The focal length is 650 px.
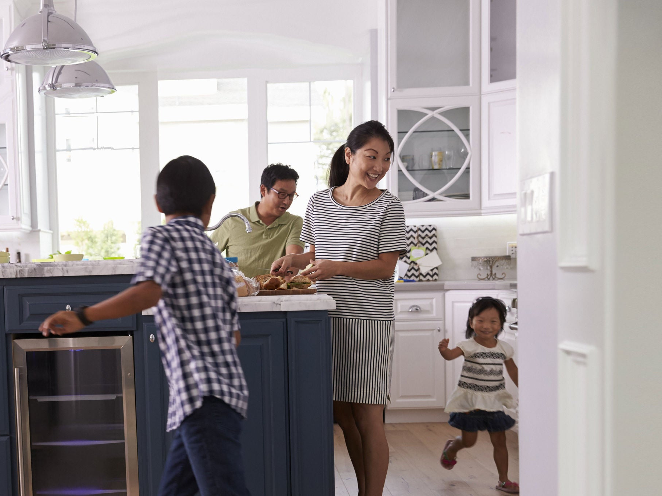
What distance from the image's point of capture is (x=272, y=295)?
7.05 feet

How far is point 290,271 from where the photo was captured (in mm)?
2483

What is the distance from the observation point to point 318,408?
2.00 meters

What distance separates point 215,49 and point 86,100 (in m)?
1.04

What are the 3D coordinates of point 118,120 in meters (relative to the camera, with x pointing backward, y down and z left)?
(-4.81, -0.95, 1.60)

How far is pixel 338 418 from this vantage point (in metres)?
2.26

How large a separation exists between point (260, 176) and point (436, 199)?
129 cm

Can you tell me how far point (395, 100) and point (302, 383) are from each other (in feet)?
8.70

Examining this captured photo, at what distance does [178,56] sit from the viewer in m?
4.74

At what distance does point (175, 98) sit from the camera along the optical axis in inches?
195

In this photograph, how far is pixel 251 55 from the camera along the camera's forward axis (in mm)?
4729

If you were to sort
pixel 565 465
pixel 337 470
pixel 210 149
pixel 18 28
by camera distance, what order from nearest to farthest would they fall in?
pixel 565 465
pixel 18 28
pixel 337 470
pixel 210 149

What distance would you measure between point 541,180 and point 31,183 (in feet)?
13.2

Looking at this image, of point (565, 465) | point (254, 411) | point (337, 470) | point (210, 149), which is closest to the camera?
point (565, 465)

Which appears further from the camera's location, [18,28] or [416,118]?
[416,118]

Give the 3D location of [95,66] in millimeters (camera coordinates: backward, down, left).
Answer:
(-3115, -881, 1143)

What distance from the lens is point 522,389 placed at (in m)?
1.40

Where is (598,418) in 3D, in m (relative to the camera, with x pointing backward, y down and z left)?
(-1.07, 0.28, -0.44)

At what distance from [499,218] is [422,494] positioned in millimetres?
2404

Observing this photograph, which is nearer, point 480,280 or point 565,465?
point 565,465

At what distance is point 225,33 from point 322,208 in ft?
8.87

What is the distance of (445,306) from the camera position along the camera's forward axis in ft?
13.1
